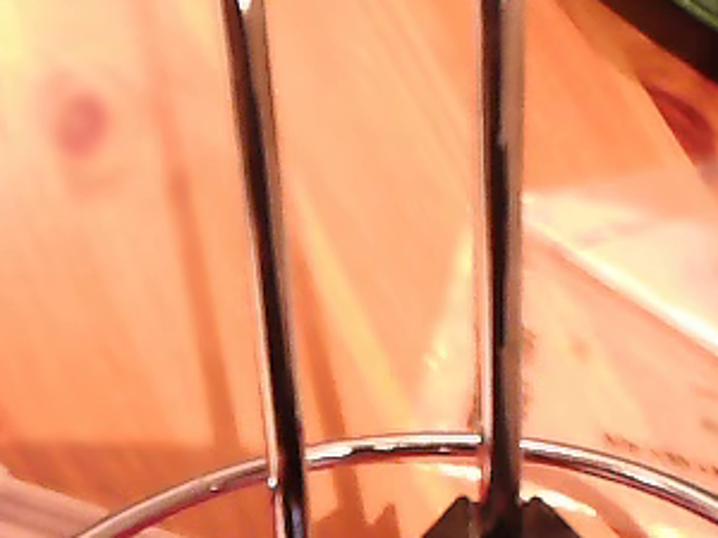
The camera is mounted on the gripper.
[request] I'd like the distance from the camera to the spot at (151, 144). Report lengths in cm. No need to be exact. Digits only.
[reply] 25
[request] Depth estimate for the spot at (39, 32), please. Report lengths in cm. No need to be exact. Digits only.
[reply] 26
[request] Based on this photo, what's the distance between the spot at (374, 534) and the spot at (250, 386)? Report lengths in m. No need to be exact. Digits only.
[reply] 0.04
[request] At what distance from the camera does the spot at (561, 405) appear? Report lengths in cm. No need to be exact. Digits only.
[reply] 23
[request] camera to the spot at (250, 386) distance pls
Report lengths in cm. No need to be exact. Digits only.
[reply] 23
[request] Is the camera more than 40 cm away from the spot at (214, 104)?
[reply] no
